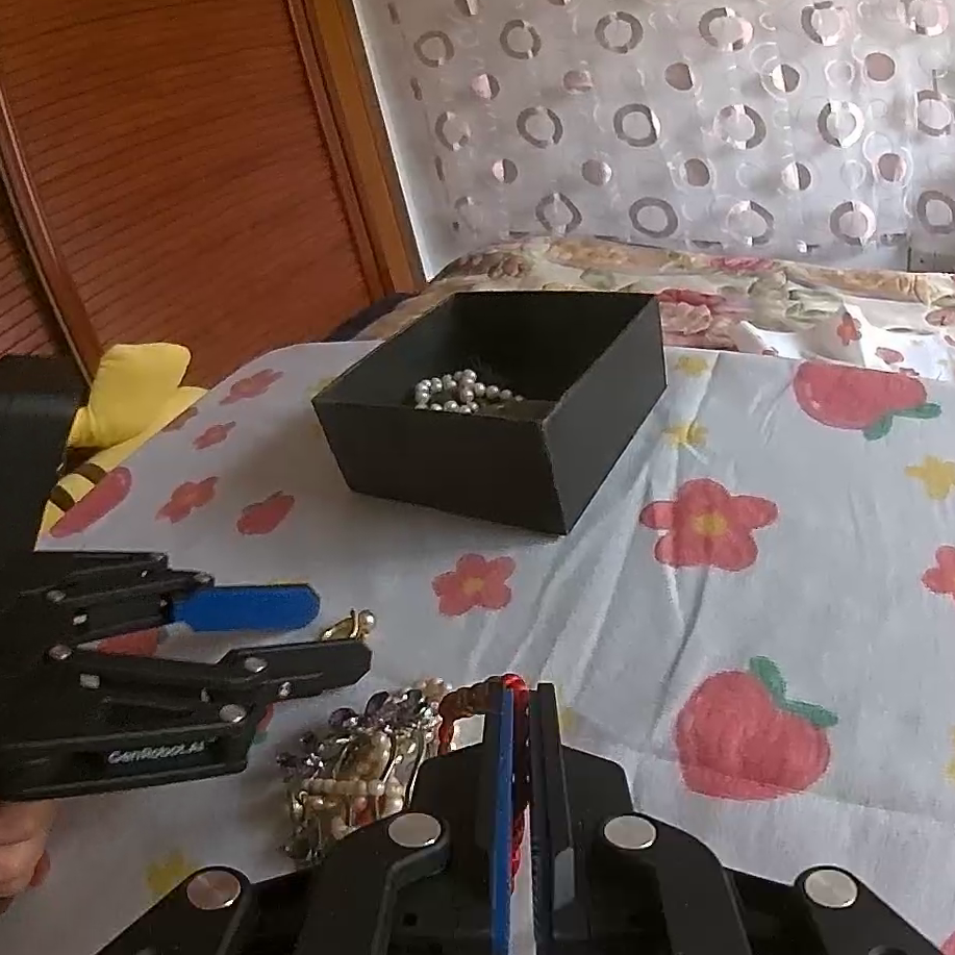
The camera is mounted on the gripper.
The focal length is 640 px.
### which one closer to camera, the flower-printed cloth at (913, 634) or the wooden wardrobe at (56, 99)?
The flower-printed cloth.

### the black box how wide
(in millimeters)
156 millimeters.

